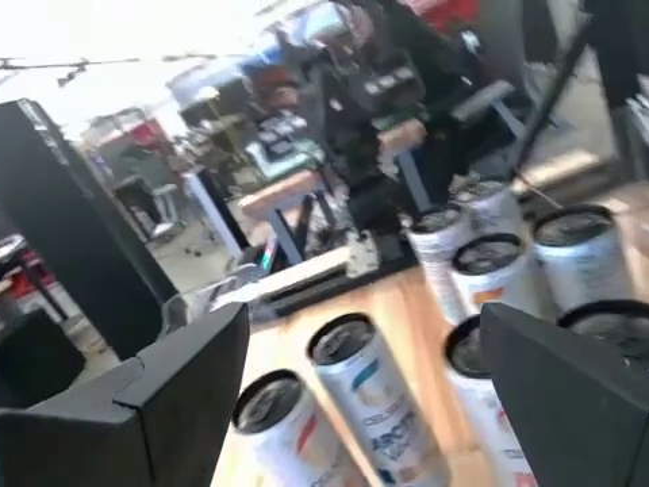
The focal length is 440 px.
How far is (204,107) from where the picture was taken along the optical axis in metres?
4.40

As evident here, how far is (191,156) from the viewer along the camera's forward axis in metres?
4.56

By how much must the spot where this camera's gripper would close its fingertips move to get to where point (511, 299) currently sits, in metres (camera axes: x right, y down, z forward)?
(0.119, 0.019, 0.194)

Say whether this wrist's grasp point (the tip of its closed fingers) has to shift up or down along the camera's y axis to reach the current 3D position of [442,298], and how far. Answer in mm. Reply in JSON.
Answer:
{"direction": "down", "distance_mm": 33}

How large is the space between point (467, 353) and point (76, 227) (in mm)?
2840

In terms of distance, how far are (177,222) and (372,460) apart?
485.8 centimetres

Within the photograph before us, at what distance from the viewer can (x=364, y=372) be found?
29.3cm

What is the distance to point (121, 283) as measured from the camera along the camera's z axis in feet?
9.09

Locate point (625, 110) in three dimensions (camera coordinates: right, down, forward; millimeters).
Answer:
(398, -176, 568)

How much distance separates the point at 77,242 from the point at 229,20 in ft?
8.82

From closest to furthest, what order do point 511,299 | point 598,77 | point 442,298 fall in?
point 511,299 < point 442,298 < point 598,77

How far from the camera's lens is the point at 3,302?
355.6cm

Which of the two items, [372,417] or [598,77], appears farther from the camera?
[598,77]

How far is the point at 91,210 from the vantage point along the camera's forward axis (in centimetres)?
276.2

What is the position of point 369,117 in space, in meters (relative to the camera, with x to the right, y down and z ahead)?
(0.049, -0.135, 0.468)

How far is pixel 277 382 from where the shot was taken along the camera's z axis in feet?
0.99

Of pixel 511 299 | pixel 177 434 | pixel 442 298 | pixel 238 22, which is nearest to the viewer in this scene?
pixel 177 434

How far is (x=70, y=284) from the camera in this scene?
8.105 ft

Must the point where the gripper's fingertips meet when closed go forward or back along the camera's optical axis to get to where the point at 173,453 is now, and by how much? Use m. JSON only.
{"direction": "back", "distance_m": 0.042}

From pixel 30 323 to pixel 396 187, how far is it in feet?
11.62

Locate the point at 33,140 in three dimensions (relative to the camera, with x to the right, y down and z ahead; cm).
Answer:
(-168.4, -59.8, 254.2)

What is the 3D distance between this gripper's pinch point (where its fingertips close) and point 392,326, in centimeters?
47.6

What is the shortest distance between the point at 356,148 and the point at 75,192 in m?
2.69

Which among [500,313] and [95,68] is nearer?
[500,313]

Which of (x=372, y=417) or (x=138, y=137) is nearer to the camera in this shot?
(x=372, y=417)

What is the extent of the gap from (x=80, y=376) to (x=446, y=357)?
12.516ft

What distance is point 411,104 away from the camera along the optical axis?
0.47 m
